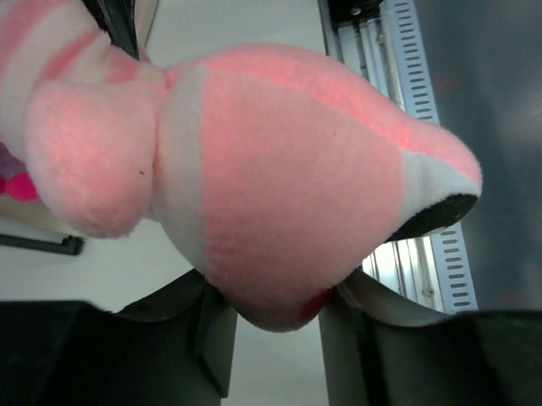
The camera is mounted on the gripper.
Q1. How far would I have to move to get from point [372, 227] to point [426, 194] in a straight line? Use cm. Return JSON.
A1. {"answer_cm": 1.9}

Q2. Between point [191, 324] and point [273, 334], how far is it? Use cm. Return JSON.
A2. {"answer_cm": 38.3}

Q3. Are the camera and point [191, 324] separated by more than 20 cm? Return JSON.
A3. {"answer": false}

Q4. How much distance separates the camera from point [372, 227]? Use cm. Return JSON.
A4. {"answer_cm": 8.7}

